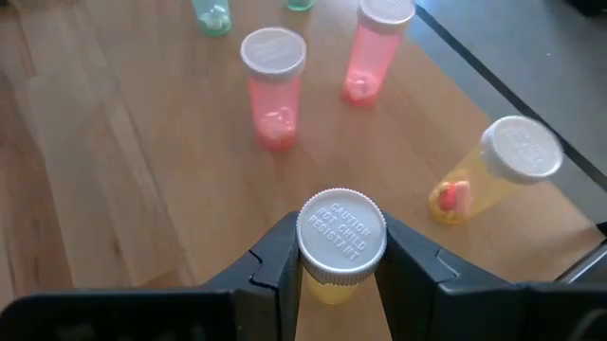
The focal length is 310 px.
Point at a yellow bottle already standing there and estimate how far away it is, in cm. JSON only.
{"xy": [493, 175], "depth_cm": 11.6}
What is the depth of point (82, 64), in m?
0.377
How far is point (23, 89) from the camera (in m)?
0.354
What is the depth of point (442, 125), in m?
0.198
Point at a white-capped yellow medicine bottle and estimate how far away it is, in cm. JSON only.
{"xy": [340, 238], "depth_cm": 8.8}
